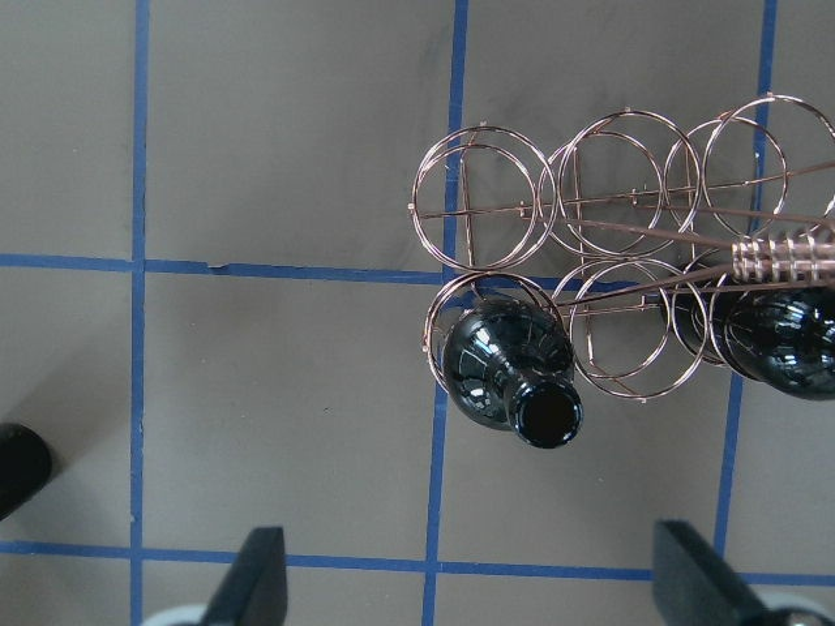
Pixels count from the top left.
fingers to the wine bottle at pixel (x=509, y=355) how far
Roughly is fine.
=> Approximately 0.15 meters.
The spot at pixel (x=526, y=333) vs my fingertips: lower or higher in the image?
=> Higher.
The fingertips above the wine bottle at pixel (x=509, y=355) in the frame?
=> No.
